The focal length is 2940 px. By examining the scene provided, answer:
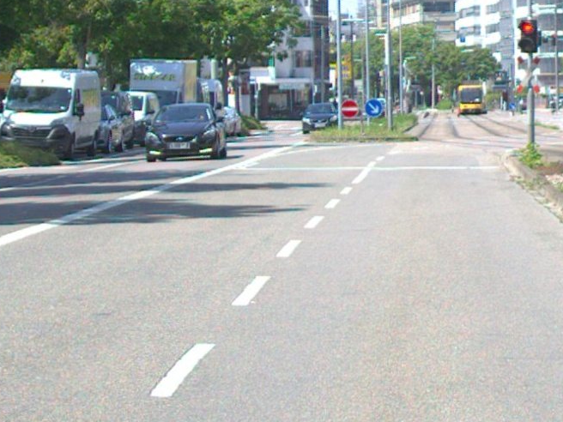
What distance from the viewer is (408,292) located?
21.5m

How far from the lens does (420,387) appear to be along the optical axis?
14795 mm

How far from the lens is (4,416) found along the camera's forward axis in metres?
13.6

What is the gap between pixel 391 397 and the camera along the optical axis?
1431 cm

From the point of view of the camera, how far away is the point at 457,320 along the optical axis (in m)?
19.0

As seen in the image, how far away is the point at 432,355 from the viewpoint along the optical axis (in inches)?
657

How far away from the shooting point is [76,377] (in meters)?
15.5

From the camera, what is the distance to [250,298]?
69.3 ft

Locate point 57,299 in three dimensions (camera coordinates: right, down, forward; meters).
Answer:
(-1.58, 0.62, 20.99)

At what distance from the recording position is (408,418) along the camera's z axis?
1347cm
